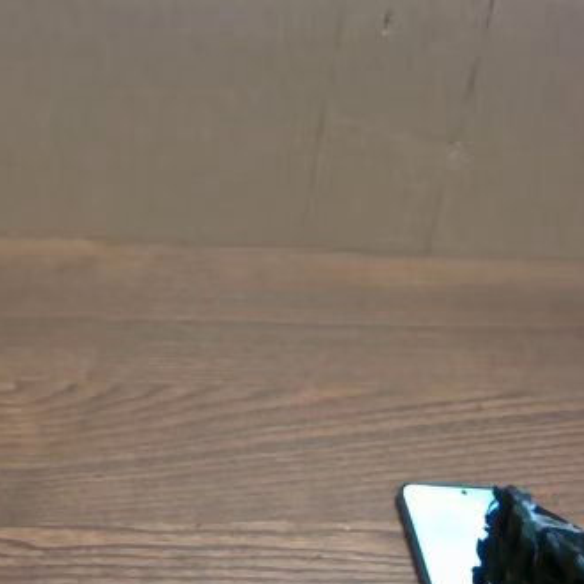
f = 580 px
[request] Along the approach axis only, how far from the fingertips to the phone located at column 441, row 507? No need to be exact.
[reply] About 17 cm.
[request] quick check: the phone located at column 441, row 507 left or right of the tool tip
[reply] Right.
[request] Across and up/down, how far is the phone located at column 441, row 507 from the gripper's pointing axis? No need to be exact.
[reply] Right: 12 cm, down: 16 cm.
